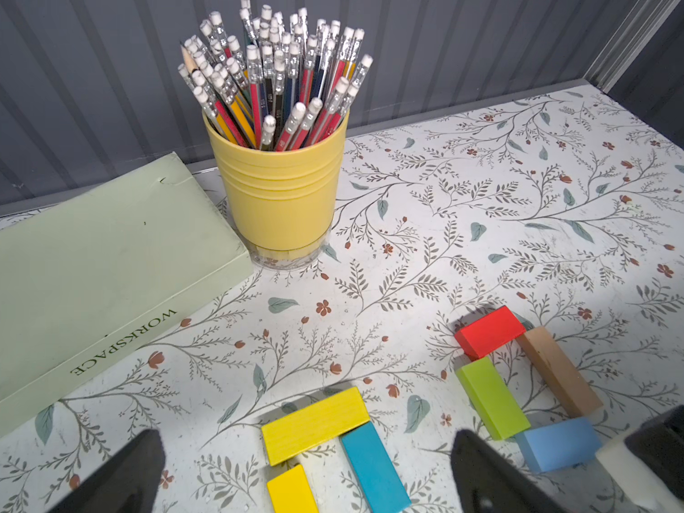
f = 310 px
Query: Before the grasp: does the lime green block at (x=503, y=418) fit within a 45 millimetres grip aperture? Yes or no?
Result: yes
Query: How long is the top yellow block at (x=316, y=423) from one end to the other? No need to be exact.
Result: 89 millimetres
